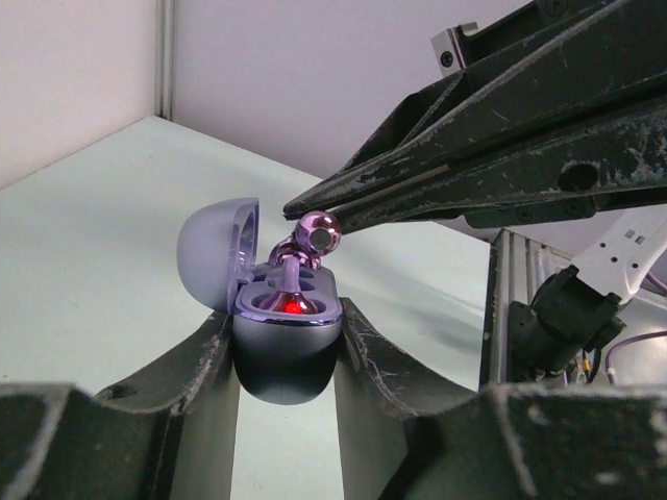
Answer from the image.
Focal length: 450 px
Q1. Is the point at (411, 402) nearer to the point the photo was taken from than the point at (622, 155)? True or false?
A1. True

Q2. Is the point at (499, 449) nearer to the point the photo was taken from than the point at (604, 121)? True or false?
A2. True

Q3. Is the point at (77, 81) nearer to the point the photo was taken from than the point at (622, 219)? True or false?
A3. False

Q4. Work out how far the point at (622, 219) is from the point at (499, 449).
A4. About 52.6 centimetres

